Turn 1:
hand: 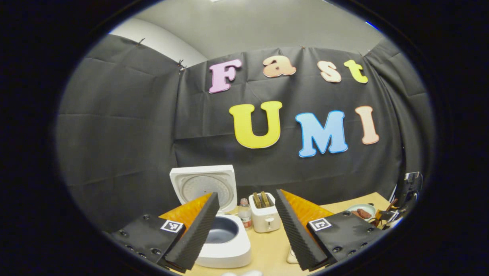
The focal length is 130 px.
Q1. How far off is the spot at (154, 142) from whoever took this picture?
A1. The spot at (154, 142) has a depth from the camera of 79.0 centimetres.

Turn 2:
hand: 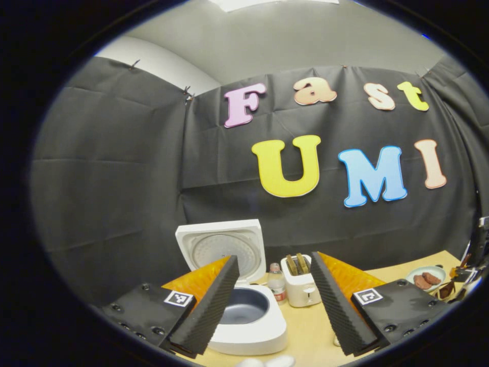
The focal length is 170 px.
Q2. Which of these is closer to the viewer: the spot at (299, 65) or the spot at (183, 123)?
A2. Weighing the spot at (299, 65) against the spot at (183, 123) for camera distance, the nearer is the spot at (183, 123).

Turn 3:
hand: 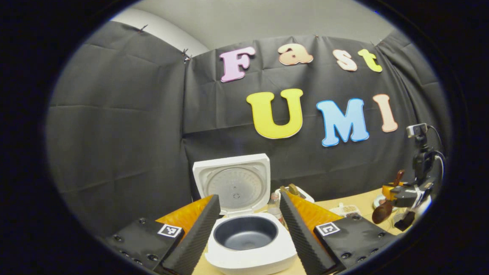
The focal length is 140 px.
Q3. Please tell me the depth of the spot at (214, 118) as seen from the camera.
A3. Relative to the camera, the spot at (214, 118) sits at a depth of 92.2 centimetres.

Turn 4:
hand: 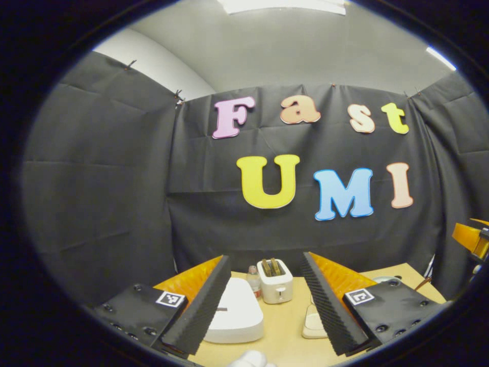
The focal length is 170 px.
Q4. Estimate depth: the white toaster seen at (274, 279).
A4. The white toaster seen at (274, 279) lies at roughly 54.7 centimetres from the camera.

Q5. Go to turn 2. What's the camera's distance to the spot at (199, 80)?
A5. The estimated depth of the spot at (199, 80) from the camera is 206.8 centimetres.

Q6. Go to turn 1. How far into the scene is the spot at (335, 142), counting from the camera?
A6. The spot at (335, 142) has a depth from the camera of 67.0 centimetres.

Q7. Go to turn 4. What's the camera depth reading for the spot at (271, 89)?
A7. The distance between the camera and the spot at (271, 89) comes out to 98.8 centimetres.

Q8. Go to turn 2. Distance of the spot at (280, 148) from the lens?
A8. As far as I can tell, the spot at (280, 148) is 80.2 centimetres from the camera.

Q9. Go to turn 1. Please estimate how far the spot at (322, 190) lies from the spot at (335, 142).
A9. The estimated distance from the spot at (335, 142) to the spot at (322, 190) is 37.1 centimetres.

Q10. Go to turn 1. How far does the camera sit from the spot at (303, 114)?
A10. The distance between the lens and the spot at (303, 114) is 74.4 centimetres.

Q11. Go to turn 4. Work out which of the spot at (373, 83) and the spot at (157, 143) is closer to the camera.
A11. Between the spot at (373, 83) and the spot at (157, 143), the one that comes first in depth is the spot at (157, 143).

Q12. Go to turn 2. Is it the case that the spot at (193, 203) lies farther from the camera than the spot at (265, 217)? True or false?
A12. True.

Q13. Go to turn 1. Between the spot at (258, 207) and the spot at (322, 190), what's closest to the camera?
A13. Comparing the spot at (258, 207) with the spot at (322, 190), the nearer to the camera is the spot at (258, 207).

